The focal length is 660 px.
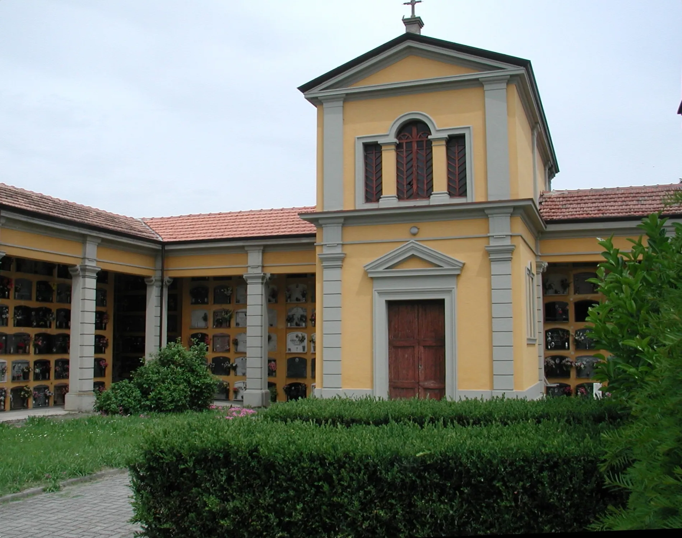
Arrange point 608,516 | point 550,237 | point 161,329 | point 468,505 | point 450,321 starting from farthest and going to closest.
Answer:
point 161,329 > point 550,237 > point 450,321 > point 468,505 > point 608,516

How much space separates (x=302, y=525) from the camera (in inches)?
196

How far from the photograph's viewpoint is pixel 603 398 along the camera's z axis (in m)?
7.04

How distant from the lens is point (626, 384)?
5332 mm

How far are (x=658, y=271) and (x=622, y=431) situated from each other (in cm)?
172

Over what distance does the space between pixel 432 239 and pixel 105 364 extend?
30.0 feet

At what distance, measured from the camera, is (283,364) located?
55.5ft

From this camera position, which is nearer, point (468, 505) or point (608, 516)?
point (608, 516)

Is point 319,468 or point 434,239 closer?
point 319,468

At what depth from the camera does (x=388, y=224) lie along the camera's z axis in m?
12.7

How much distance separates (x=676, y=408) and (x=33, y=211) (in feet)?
42.1

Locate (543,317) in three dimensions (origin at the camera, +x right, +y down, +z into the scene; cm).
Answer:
(457, 110, 1488)

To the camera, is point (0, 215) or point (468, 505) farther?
point (0, 215)

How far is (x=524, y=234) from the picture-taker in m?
12.5

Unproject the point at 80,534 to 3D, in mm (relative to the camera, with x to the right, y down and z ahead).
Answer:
(-2450, 2501, 6191)

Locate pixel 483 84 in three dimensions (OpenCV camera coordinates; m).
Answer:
(2.70, -3.48, 12.41)

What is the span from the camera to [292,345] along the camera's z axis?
16953 mm

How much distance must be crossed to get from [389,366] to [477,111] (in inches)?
202

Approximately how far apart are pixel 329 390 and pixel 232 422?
258 inches

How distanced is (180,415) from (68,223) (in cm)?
471

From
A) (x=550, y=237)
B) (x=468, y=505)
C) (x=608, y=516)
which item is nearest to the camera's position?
(x=608, y=516)

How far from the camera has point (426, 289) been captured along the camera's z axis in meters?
12.4

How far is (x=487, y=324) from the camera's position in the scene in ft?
39.3
